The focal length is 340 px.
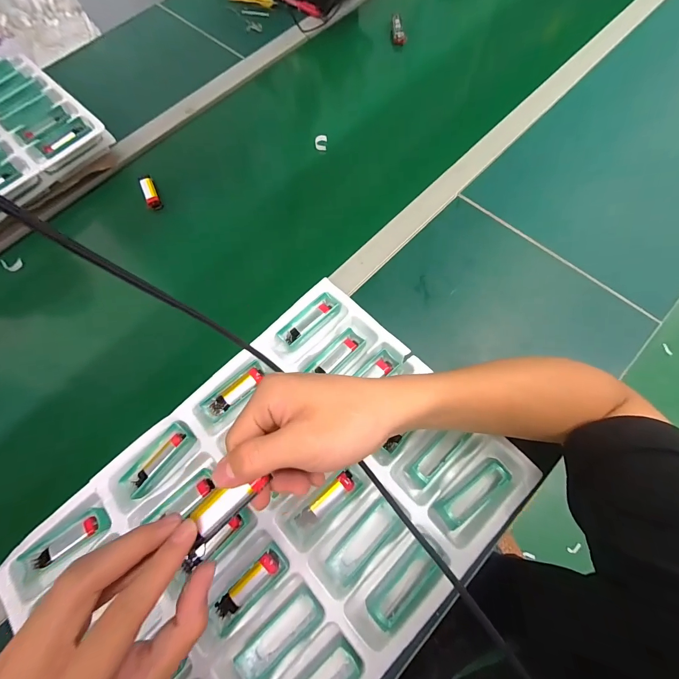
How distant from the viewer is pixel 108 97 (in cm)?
62.3

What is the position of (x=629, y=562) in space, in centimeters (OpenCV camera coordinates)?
(21.8, 16.8, 25.4)

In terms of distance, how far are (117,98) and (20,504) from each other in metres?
0.707

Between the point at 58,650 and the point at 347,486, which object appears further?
the point at 347,486

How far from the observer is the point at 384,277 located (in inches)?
17.58

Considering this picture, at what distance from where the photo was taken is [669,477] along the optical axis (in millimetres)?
236

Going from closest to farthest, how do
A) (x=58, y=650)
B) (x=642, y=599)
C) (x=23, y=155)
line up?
1. (x=58, y=650)
2. (x=642, y=599)
3. (x=23, y=155)

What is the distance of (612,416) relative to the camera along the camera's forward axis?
0.270m

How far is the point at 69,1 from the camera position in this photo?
52.75 inches

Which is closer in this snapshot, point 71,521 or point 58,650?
point 58,650

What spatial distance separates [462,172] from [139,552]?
556 millimetres

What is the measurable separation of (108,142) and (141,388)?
448 millimetres

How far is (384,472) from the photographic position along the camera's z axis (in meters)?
0.338

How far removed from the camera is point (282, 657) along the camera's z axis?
0.975 feet

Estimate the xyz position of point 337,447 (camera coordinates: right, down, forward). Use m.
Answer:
(-0.001, 0.060, 0.187)

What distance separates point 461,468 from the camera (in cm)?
34.2

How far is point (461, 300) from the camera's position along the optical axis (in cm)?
42.7

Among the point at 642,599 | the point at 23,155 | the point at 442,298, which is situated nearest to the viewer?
the point at 642,599

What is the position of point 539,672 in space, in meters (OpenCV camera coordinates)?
(0.164, 0.274, 0.277)

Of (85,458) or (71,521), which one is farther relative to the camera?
(85,458)

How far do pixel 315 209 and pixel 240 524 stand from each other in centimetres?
91.2

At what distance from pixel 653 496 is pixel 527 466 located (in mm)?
98

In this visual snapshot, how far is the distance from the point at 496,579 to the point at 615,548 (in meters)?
0.108
